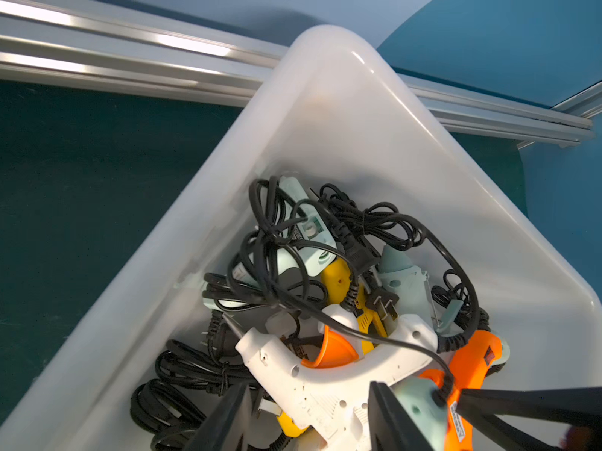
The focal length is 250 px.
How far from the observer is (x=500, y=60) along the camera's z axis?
27.7cm

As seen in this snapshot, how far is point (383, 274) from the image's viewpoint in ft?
0.730

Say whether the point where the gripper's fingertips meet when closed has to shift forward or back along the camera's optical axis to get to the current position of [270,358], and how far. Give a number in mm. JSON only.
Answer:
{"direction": "forward", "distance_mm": 78}

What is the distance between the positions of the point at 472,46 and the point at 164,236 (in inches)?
12.52

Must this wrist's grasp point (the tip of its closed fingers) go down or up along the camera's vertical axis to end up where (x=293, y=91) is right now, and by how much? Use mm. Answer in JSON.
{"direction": "up", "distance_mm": 125}

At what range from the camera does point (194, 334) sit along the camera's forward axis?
0.200 meters

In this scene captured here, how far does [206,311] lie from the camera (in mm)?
205

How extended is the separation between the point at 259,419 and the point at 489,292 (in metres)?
0.279

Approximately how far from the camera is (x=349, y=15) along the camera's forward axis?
0.209 meters

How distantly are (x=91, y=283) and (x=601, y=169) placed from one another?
69.2cm

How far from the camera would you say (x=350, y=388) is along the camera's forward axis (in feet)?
0.511

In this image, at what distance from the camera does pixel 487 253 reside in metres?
0.236

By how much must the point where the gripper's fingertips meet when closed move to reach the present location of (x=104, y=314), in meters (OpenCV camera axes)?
(-0.074, -0.027, 0.000)

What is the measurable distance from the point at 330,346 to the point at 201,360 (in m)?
0.098

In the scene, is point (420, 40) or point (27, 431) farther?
point (420, 40)

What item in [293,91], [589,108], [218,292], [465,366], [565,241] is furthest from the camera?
[565,241]

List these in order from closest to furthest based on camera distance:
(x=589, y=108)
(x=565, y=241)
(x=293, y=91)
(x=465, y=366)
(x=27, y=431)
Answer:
1. (x=27, y=431)
2. (x=293, y=91)
3. (x=465, y=366)
4. (x=589, y=108)
5. (x=565, y=241)

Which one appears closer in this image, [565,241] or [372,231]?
[372,231]

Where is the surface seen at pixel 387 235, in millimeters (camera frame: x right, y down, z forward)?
(75, 9, 215)

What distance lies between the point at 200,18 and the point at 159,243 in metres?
0.170

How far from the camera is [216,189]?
115mm

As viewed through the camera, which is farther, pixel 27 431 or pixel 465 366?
pixel 465 366

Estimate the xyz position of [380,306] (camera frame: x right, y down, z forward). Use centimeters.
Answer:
(6.6, 6.4, 20.2)

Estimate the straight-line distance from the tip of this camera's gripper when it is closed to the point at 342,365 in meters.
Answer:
0.088

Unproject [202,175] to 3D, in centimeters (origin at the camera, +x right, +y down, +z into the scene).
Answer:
(-4.2, -1.9, 11.3)

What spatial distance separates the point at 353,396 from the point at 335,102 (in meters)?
0.182

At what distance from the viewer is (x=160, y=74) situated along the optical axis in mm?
180
